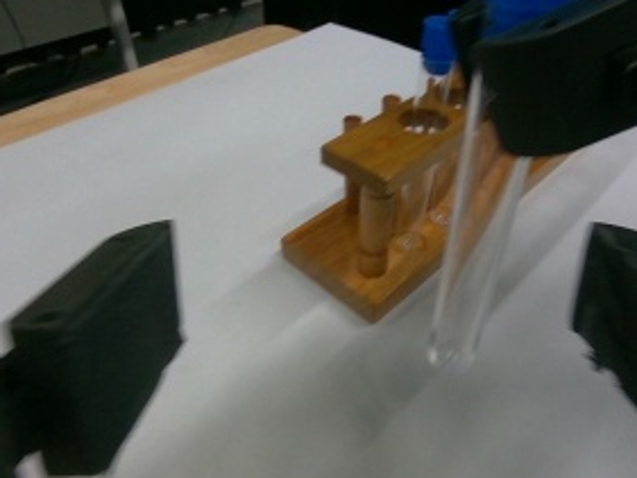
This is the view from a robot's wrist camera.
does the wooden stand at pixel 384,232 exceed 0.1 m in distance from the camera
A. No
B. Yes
B
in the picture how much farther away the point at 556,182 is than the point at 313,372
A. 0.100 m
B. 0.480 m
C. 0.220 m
A
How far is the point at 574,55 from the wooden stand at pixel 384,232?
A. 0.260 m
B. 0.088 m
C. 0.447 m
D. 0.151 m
D
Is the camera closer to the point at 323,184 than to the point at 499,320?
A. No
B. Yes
A
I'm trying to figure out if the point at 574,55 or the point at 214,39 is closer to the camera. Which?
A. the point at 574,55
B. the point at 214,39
A
